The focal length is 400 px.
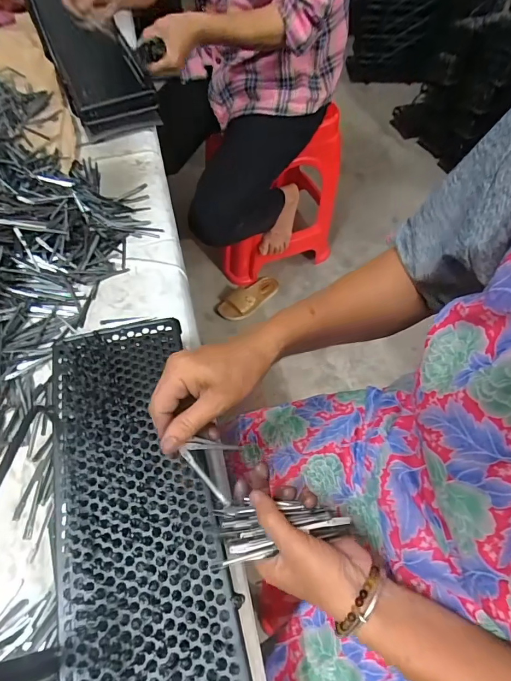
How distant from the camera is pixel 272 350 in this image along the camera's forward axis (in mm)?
341

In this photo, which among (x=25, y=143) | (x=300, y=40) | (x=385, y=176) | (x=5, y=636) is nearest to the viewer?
(x=5, y=636)

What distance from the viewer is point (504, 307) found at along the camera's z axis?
0.911ft

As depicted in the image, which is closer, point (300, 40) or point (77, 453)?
point (77, 453)

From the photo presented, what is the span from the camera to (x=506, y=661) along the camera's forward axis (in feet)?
0.855

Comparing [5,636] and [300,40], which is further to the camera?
[300,40]

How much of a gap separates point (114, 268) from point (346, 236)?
1.173m

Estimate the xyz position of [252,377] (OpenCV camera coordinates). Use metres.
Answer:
(-0.004, 0.032, 0.332)

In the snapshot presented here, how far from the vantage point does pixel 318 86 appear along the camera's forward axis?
98.2cm

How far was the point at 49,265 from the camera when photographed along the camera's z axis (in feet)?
1.895

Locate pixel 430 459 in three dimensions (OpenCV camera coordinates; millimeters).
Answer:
(137, 95, 314)

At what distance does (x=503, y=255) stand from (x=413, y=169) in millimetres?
1902

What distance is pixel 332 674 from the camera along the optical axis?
14.80 inches

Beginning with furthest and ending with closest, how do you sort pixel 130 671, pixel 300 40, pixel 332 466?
1. pixel 300 40
2. pixel 332 466
3. pixel 130 671

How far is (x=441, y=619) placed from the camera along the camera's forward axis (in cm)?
27.9

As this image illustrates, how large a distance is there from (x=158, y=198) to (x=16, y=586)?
1.942ft

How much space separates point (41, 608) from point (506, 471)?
41.3 cm

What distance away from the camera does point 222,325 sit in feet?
4.302

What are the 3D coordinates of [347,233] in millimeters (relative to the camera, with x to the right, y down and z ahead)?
(347, -403, 1604)

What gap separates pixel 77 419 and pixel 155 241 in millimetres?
342

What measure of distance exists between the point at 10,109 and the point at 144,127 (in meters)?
0.261

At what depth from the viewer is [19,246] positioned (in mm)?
564

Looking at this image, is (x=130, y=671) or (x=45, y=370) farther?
(x=45, y=370)
